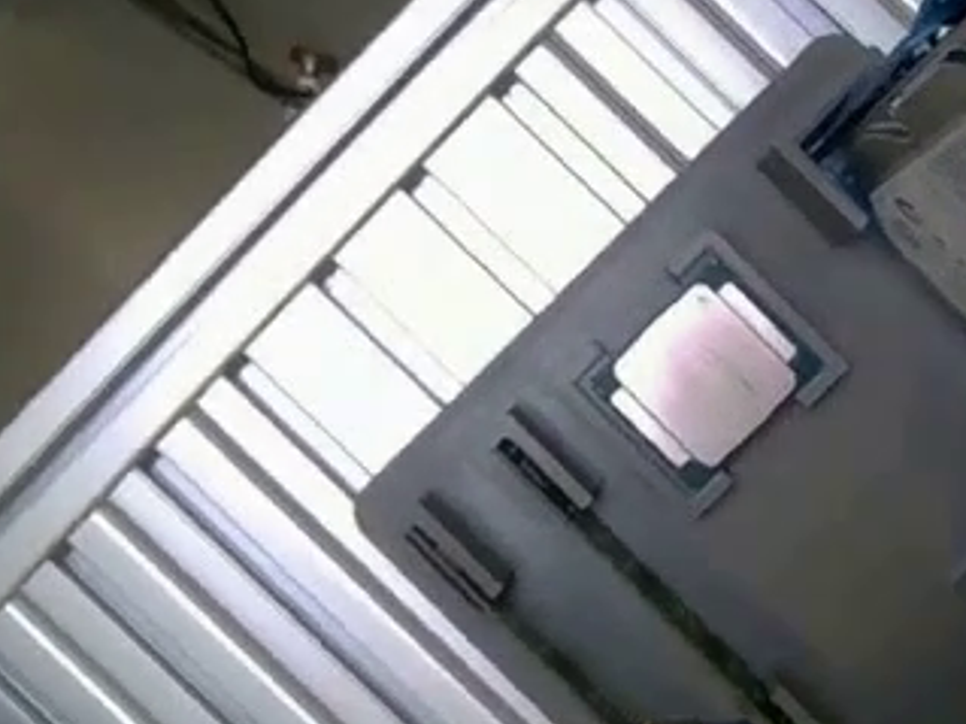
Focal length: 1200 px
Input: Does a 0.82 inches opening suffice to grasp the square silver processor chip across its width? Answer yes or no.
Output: no
